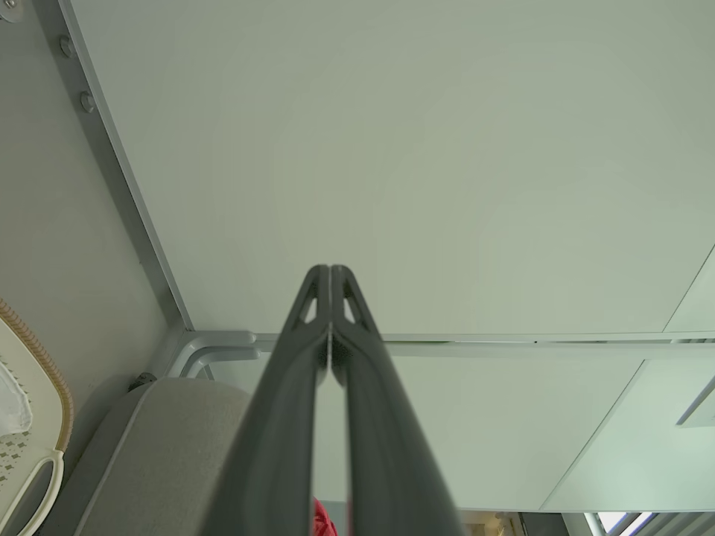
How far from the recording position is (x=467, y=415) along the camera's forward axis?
107.5 centimetres

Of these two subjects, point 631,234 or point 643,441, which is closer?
point 631,234

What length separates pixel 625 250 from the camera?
74.5cm

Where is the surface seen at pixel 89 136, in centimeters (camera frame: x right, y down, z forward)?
(-49.7, -24.5, 61.1)

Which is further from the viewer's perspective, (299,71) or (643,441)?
(643,441)

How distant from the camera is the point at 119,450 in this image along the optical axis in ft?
1.889

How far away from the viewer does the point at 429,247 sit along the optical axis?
0.744 metres

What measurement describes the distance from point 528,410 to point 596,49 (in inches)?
35.03

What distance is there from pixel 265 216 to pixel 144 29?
357mm

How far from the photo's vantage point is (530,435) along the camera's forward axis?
113.1cm

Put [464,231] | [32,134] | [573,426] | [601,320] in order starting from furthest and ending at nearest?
[573,426], [601,320], [464,231], [32,134]

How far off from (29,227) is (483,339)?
3.036ft

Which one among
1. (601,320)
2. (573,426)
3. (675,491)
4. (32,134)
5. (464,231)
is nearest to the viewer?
(32,134)

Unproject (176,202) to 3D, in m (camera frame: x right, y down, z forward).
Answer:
(-0.351, -0.129, 0.672)

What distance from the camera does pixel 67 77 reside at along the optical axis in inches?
21.74

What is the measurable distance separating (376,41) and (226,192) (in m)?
0.362

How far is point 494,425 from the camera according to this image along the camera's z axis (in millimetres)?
1103

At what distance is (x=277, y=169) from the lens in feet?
2.100

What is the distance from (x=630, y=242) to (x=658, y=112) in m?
0.246

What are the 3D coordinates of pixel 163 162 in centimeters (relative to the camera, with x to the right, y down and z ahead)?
(-35.4, -19.4, 62.5)

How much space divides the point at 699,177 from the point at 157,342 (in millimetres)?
1136

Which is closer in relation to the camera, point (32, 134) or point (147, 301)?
point (32, 134)

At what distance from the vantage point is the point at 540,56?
54.0 centimetres
